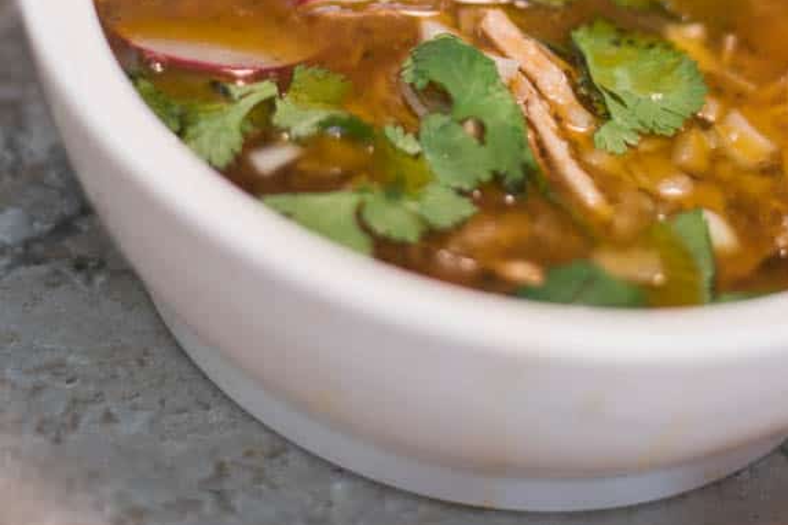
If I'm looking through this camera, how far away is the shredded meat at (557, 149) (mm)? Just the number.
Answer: 388
